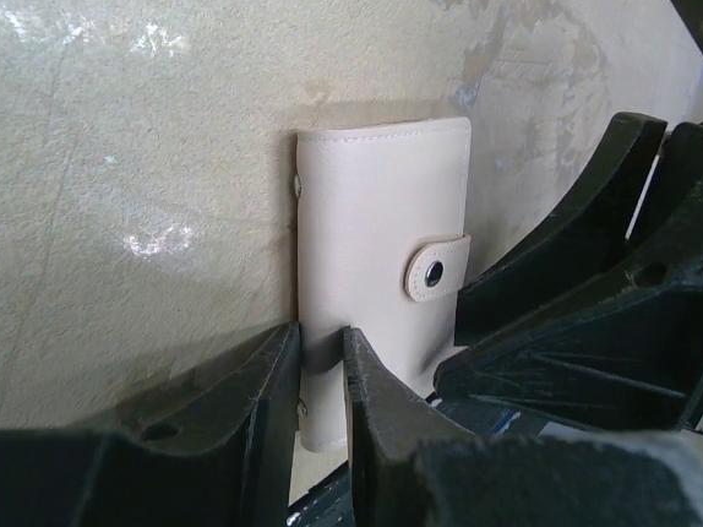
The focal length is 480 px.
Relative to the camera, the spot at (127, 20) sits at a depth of 9.4 cm.
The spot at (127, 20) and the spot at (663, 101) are 51.7 cm apart.
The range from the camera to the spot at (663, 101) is 46.0 cm.
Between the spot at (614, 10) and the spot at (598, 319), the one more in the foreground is the spot at (598, 319).
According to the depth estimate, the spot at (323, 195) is 13.1 cm from the camera.
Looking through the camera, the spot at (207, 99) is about 11.1 cm away.
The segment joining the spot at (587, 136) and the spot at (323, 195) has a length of 25.9 cm.
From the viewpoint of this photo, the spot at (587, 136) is 31.9 cm away.
